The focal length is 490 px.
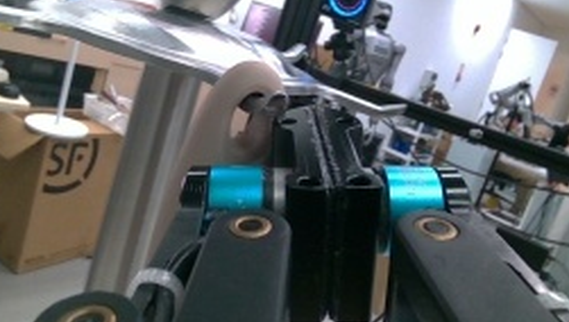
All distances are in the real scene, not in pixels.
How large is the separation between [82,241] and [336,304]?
197.7cm

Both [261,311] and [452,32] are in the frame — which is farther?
[452,32]

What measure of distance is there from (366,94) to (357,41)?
12.9 centimetres

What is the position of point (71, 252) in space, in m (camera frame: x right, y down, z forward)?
(-0.810, 0.347, 1.849)

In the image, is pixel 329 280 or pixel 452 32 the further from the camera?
pixel 452 32

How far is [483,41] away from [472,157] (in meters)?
1.714

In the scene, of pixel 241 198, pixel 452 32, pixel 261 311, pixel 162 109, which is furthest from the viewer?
pixel 452 32

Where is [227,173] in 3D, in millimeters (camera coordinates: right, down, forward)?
(-11, 2, 91)

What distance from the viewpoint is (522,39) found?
5593 millimetres

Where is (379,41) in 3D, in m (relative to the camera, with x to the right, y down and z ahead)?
(0.652, -0.822, 3.360)

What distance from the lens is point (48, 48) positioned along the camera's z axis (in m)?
2.342

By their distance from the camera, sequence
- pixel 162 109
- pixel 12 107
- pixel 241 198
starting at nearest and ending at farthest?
1. pixel 241 198
2. pixel 162 109
3. pixel 12 107

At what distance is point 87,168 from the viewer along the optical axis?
1.759 metres

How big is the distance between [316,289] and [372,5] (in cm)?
114.0

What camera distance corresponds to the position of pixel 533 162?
0.954 meters

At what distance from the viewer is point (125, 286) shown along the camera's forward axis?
15.7cm

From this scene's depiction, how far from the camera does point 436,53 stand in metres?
5.778

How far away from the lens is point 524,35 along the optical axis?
5.616 metres

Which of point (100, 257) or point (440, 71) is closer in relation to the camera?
point (100, 257)

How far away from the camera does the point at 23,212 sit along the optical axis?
1.633m

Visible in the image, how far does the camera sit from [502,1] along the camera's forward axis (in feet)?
19.206

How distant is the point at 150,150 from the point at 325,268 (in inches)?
3.12

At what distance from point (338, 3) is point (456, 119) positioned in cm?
38.3
